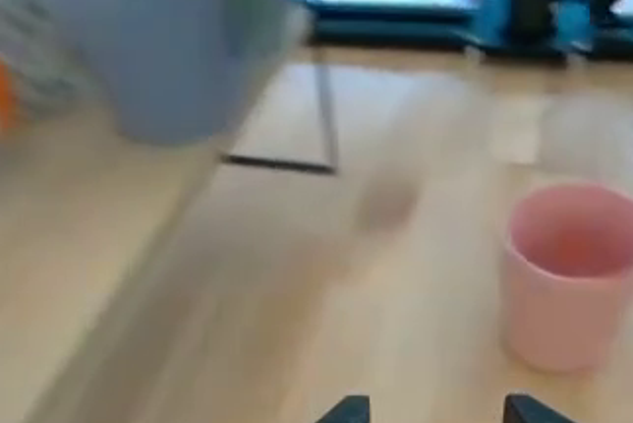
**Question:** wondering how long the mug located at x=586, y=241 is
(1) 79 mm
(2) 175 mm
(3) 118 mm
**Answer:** 3

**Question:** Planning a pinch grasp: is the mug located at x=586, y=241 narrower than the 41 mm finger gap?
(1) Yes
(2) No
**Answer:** 2

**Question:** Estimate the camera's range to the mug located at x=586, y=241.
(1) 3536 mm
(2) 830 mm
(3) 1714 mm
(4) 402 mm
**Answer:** 4

